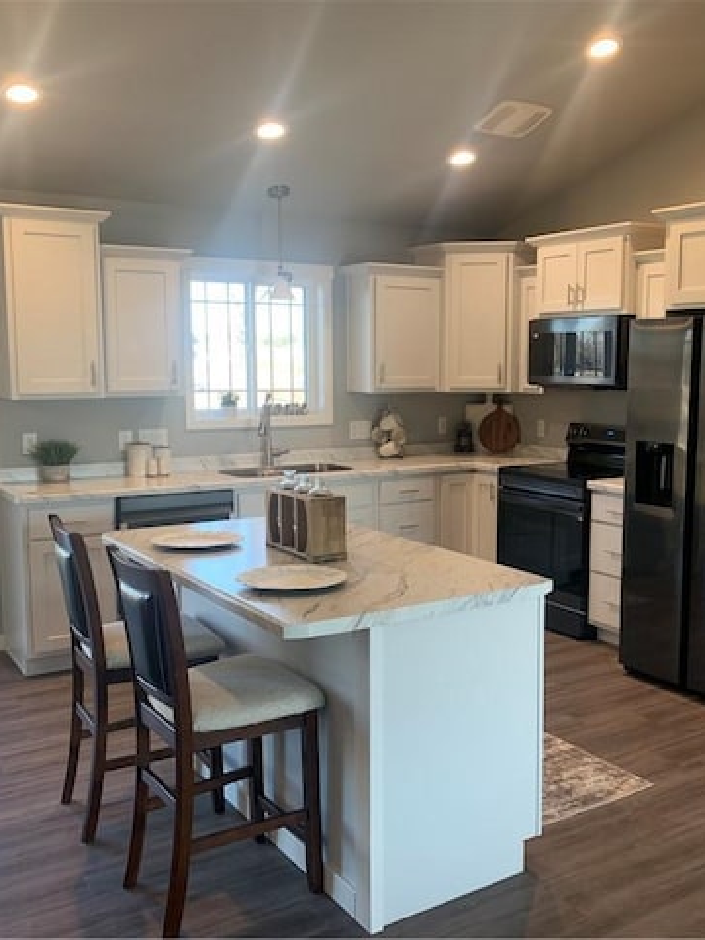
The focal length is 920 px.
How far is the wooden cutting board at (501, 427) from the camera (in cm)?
637.5
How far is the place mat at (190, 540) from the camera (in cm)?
318.0
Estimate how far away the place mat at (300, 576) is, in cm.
261.9
